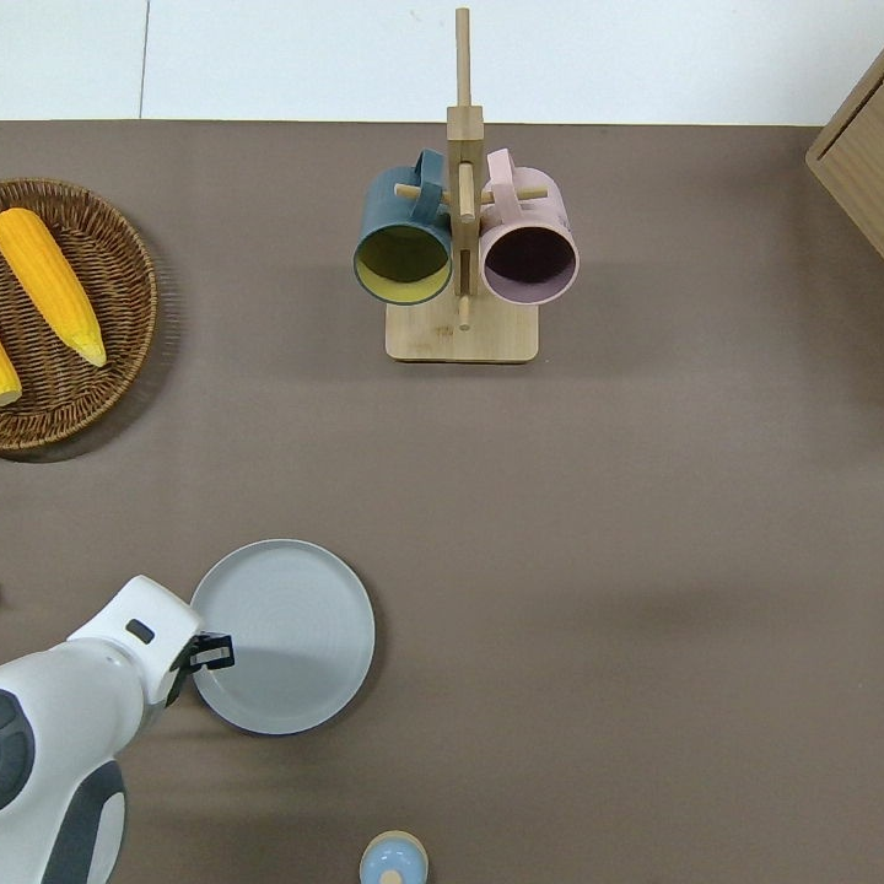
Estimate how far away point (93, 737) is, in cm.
54.0
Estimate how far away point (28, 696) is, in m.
0.501
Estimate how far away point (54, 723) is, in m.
0.505
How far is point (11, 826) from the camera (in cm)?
49.1
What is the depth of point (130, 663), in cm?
61.2
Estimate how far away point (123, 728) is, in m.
0.593
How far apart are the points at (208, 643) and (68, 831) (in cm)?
24.2
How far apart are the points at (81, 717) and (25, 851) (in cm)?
7.8
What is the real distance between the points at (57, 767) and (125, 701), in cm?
8.7
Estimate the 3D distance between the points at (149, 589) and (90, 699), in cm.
11.1
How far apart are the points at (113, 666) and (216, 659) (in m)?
0.161
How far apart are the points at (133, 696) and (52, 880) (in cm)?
12.1
